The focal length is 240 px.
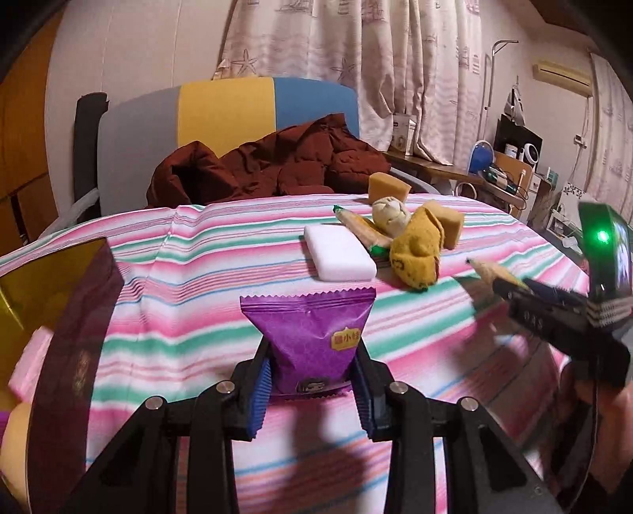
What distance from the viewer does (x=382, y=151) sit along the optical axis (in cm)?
110.6

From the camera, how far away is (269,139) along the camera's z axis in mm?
728

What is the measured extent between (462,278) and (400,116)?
119.5cm

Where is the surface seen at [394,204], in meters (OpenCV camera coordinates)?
(0.098, -0.084, 0.265)

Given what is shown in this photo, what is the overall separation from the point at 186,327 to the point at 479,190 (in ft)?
6.33

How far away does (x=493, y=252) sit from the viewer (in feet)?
1.07

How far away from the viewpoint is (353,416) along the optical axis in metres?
0.12

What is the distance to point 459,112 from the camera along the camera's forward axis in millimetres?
1055

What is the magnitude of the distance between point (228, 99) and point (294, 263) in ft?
2.75

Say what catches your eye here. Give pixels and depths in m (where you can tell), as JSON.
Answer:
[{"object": "maroon jacket", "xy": [269, 166], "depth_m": 0.812}, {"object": "white eraser block", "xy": [340, 253], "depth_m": 0.240}, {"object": "dark red box", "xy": [75, 344]}, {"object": "striped tablecloth", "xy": [178, 316], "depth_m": 0.184}, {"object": "purple snack packet", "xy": [312, 336], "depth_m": 0.091}, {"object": "chair", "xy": [225, 115], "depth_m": 0.711}]

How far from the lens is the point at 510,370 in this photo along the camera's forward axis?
5.64 inches

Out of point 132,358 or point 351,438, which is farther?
point 132,358

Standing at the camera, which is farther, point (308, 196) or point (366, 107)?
point (366, 107)

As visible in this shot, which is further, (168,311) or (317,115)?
(317,115)

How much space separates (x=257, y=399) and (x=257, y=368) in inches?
0.54

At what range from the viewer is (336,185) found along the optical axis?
797mm

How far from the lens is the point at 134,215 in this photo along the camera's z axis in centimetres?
33.1

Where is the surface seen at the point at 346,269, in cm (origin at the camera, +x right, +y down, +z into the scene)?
(3.4, -0.6, 22.7)
